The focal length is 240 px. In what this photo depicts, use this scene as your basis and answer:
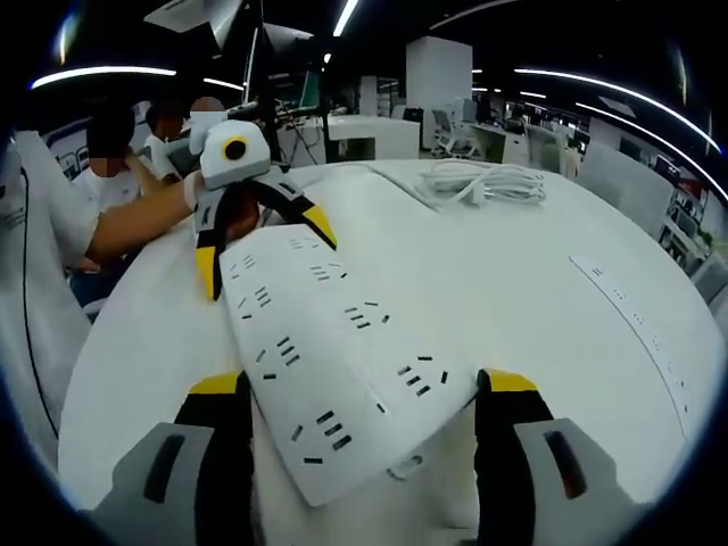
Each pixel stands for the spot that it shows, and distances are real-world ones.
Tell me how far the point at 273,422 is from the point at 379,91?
17.679 feet

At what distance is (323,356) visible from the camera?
0.106m

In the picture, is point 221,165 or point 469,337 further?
point 221,165

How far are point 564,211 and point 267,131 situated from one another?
90.1cm

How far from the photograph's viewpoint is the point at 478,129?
258.7 cm

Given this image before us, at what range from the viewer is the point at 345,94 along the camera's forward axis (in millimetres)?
3890

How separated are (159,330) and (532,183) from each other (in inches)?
21.14

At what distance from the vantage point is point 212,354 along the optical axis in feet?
0.455

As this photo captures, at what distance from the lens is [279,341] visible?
117mm

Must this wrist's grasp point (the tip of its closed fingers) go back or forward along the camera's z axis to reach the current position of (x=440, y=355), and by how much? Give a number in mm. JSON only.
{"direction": "back", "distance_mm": 18}

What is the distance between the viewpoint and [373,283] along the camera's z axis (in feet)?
0.631

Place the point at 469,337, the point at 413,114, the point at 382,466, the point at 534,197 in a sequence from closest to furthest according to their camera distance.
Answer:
the point at 382,466 → the point at 469,337 → the point at 534,197 → the point at 413,114

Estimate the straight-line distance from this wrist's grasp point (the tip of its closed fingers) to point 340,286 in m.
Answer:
0.057

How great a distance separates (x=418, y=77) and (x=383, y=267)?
4.604 metres

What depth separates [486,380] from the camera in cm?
9.4

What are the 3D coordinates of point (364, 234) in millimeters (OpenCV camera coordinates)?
(1, -39, 253)

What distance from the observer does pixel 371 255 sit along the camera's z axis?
22.4cm

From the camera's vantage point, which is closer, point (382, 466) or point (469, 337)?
point (382, 466)

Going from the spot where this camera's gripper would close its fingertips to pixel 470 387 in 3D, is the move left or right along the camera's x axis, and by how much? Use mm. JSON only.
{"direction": "right", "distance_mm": 40}

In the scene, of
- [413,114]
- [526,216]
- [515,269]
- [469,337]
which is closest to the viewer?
[469,337]

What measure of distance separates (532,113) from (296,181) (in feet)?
18.283

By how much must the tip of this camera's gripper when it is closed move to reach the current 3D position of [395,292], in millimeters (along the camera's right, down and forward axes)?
(13, -39, 56)

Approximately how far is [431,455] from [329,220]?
25.8 cm

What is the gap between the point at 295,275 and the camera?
0.505 feet

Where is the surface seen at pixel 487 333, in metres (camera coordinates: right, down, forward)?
(0.086, 0.043, 0.147)

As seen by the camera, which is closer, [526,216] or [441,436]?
[441,436]

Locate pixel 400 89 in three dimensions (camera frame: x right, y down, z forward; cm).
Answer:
(77.1, -374.1, 384.5)
